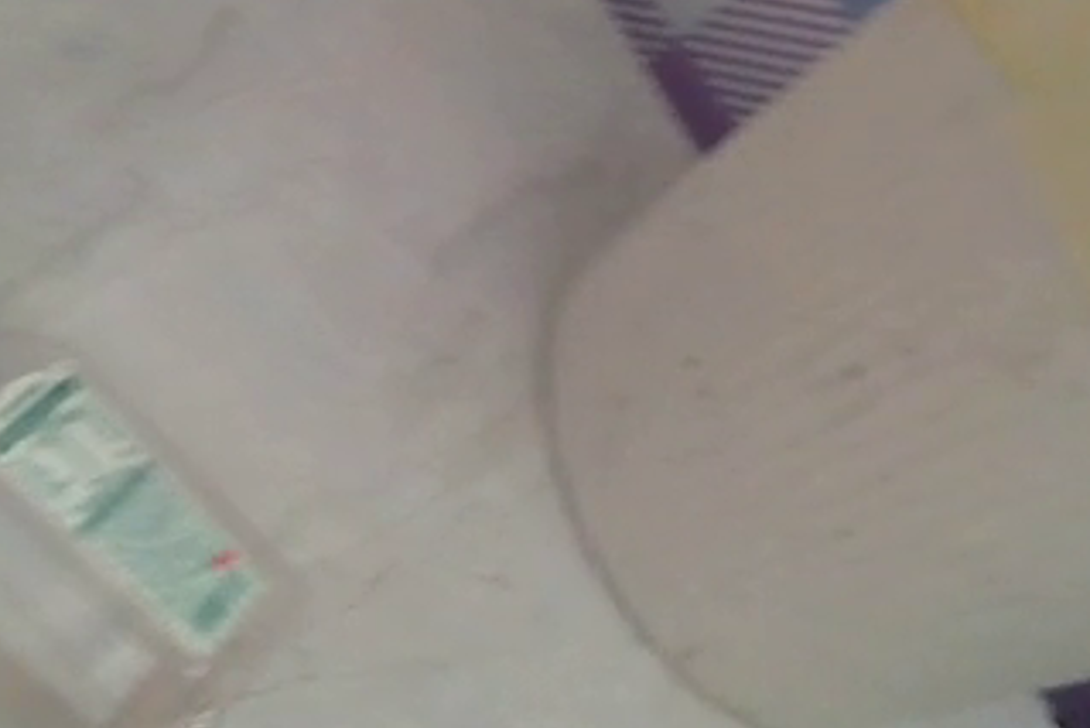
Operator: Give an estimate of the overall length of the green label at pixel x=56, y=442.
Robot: 7.7 cm
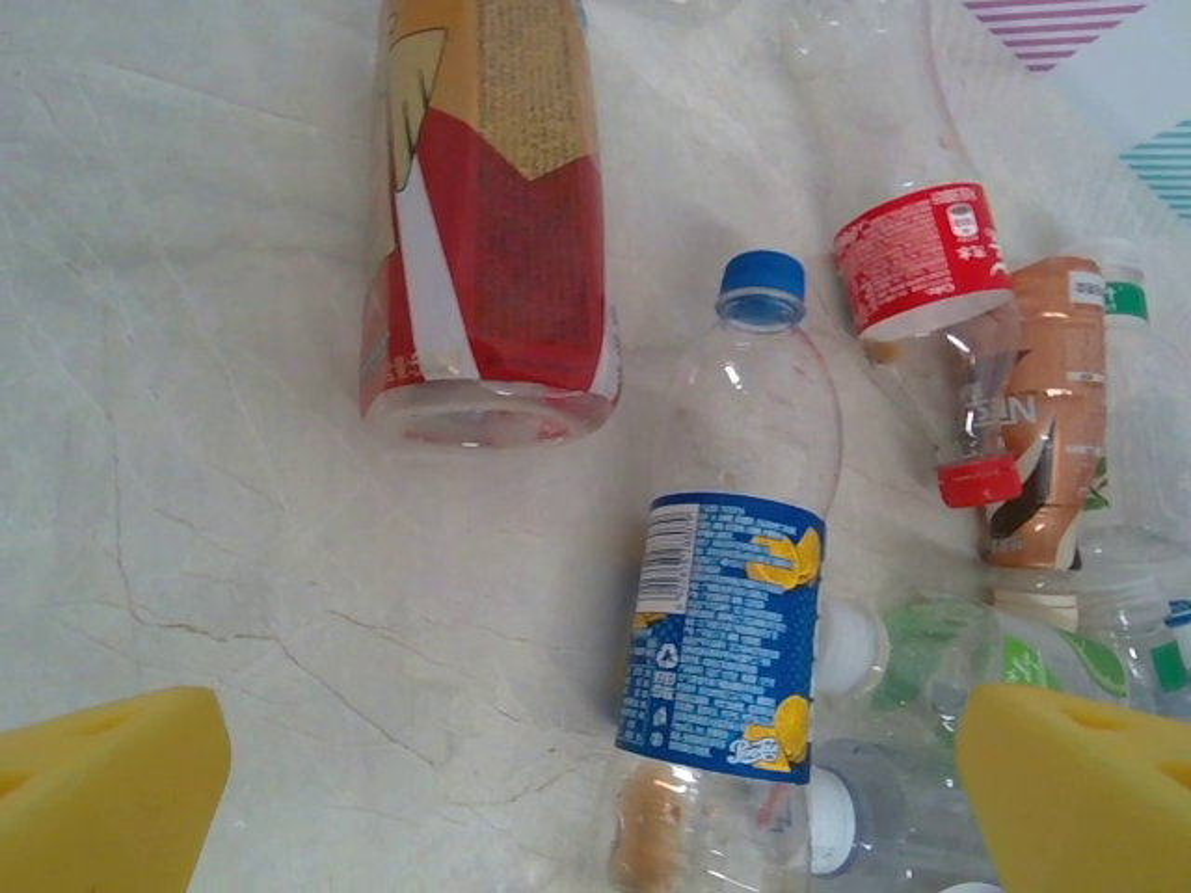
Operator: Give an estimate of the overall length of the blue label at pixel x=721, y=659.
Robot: 7.5 cm
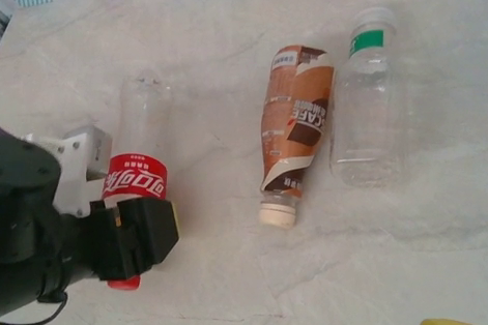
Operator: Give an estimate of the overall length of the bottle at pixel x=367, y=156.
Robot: 16.4 cm
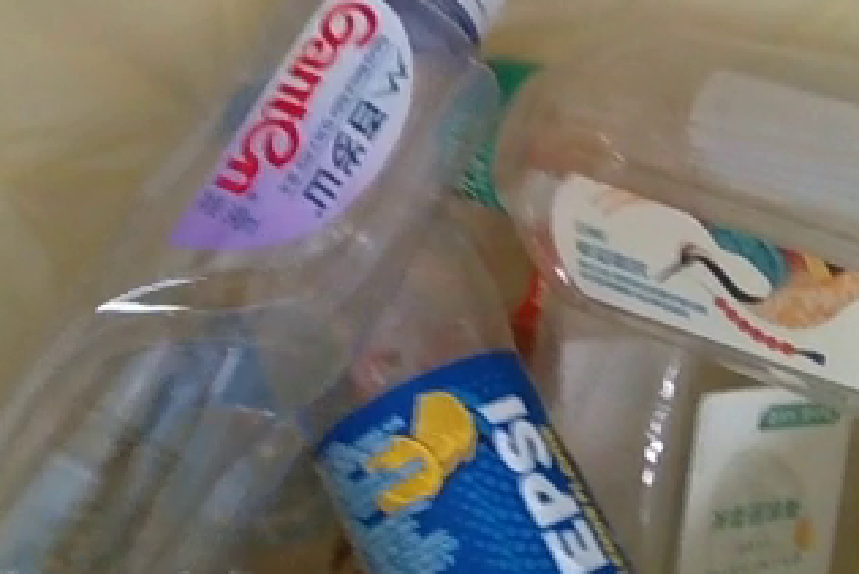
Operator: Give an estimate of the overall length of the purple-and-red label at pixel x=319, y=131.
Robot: 5.6 cm
